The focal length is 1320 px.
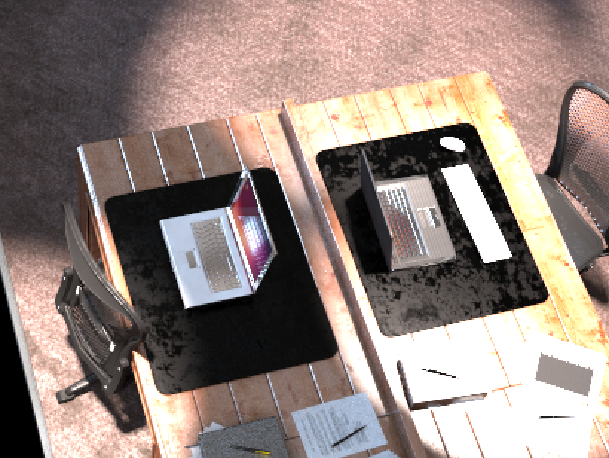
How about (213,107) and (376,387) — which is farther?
(213,107)

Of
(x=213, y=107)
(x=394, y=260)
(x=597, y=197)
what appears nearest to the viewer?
(x=394, y=260)

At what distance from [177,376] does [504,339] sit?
1.23 meters

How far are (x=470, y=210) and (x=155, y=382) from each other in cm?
143

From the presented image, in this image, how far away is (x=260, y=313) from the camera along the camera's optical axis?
484 cm

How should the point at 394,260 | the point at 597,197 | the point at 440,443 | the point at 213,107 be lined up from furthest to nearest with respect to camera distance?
the point at 213,107, the point at 597,197, the point at 394,260, the point at 440,443

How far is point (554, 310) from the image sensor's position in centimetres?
502

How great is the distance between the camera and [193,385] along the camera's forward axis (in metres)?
4.65

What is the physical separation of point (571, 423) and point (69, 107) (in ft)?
9.00

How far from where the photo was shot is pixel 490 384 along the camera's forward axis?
4822 mm

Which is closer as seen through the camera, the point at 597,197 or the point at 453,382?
the point at 453,382

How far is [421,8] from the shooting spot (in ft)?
21.9

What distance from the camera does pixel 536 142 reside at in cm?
635

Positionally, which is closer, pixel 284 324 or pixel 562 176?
pixel 284 324

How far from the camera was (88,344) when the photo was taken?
4.99 meters

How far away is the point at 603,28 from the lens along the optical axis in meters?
6.77

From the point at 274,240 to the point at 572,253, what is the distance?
1309 mm

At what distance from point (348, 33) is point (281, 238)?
1.85 m

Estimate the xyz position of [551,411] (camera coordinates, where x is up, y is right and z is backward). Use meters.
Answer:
(-0.66, 0.89, -4.79)

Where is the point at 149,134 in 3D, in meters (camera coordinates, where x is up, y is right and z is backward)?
(0.37, -0.61, -5.19)

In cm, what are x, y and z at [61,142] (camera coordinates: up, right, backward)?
(40, -111, -599)

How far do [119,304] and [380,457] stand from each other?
1064 mm

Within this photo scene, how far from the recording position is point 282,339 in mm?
4791
